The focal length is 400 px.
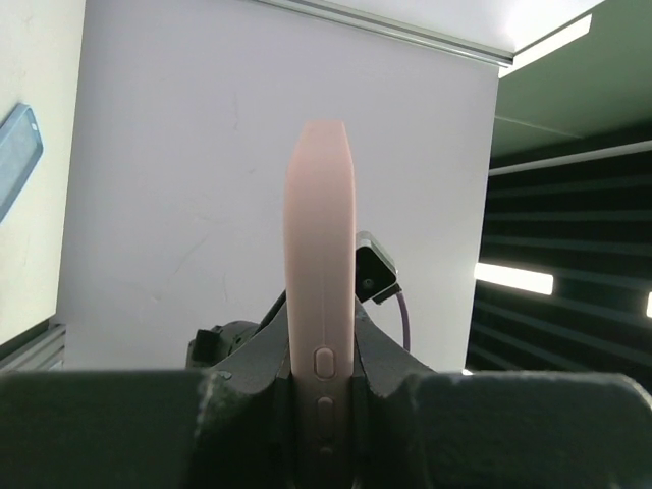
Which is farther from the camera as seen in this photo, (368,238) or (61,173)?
(61,173)

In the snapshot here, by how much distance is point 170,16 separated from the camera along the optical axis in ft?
2.604

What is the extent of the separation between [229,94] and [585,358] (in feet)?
7.632

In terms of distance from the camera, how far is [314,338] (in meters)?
0.076

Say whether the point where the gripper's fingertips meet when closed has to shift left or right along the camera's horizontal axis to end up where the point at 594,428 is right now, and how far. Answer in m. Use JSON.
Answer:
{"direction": "right", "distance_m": 0.023}

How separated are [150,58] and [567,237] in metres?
2.404

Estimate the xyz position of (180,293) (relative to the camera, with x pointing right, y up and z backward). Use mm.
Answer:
(-306, -91, -839)

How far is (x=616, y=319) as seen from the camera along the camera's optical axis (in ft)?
6.783

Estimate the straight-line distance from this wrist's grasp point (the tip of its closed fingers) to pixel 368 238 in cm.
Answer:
16.3

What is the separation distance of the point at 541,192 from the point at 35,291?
2.719 meters

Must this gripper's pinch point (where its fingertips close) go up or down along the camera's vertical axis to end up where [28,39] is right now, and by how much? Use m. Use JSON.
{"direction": "up", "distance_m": 0.301}

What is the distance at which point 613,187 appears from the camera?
2154 mm

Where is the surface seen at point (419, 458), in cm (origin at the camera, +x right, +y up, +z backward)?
(0.7, -1.7, -3.2)

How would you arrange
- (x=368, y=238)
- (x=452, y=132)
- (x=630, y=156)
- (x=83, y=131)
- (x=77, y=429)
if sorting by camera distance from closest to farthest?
(x=77, y=429) < (x=368, y=238) < (x=83, y=131) < (x=452, y=132) < (x=630, y=156)

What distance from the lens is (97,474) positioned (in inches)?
1.15

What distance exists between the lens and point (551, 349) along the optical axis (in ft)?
7.827

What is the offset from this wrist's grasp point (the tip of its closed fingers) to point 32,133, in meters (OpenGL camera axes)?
(-0.415, 0.182, -0.411)

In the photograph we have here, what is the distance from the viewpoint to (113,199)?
2.595 feet

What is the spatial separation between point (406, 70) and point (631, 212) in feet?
5.988

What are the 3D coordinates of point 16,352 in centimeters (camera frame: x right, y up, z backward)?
(-47.7, -15.7, -60.9)

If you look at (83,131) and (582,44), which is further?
(582,44)

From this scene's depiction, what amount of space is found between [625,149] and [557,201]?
44.5 centimetres

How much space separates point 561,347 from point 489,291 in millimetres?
644

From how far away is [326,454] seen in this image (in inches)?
3.16

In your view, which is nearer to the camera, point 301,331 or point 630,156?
point 301,331

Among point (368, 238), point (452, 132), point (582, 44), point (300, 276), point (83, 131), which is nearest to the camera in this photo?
point (300, 276)

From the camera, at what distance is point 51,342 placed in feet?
2.325
